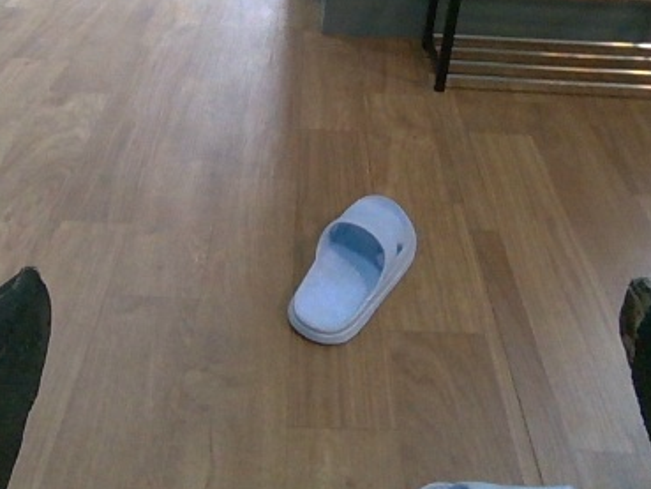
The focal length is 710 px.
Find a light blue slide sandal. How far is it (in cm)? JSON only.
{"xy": [366, 249], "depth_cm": 78.7}
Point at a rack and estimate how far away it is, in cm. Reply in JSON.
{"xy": [475, 60], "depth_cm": 130.1}
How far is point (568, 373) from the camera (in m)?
0.703
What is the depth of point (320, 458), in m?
0.626
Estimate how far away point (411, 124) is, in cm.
111.1
